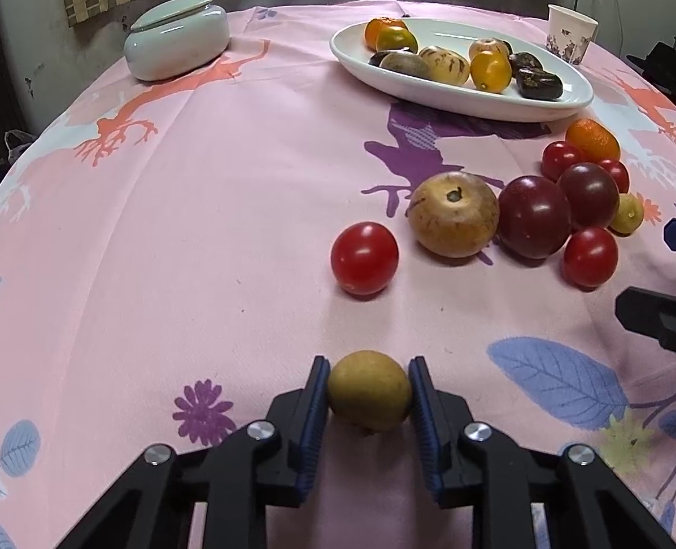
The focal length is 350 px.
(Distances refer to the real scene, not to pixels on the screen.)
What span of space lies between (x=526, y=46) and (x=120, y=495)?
1.579 ft

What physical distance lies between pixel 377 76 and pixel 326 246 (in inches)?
5.61

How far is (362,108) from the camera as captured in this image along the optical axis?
9.39 inches

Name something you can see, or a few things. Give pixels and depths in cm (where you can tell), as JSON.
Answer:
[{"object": "small round tan-yellow fruit", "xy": [369, 389], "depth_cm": 10.0}, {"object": "lone red cherry tomato", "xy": [365, 258], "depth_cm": 13.2}, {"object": "white oval ceramic dish", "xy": [566, 98]}, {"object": "speckled tan apple-like fruit", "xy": [454, 214], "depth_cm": 13.7}, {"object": "pink patterned cloth", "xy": [170, 235], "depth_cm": 17.2}, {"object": "small orange mandarin", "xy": [592, 140], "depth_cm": 17.8}]

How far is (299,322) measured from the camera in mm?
141

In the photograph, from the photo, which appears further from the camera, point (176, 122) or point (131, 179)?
point (176, 122)

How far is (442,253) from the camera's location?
147 mm

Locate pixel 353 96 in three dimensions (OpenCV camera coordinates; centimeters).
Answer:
(1.0, -14.2, 25.1)

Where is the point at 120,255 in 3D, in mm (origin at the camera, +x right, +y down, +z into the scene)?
(-121, -10, 165)

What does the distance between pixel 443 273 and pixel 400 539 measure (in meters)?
0.112

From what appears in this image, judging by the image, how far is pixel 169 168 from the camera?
20.8 centimetres

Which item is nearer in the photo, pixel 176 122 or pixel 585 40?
pixel 176 122

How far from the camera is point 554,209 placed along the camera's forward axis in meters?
0.133

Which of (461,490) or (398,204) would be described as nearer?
(461,490)

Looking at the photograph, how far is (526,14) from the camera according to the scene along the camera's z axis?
772mm

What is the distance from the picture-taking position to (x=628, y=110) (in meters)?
0.260

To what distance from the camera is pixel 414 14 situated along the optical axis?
418 mm

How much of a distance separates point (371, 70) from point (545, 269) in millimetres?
176
